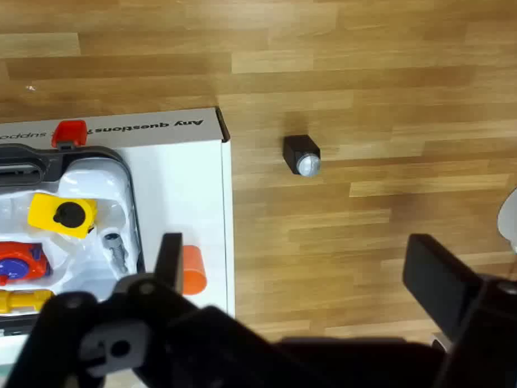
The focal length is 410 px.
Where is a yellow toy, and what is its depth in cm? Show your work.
Position in the image: (64, 215)
Endpoints: (30, 206), (94, 220)
Size in pixels = sqrt((94 - 30)**2 + (220 - 206)**2) = 66 px
Physical size ~ 6.3 cm
Distance from the camera = focal length * physical size / size in pixels = 410 * 6.3 / 66 = 39.1 cm
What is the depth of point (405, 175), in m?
0.628
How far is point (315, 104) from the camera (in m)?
0.552
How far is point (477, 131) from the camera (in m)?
0.600
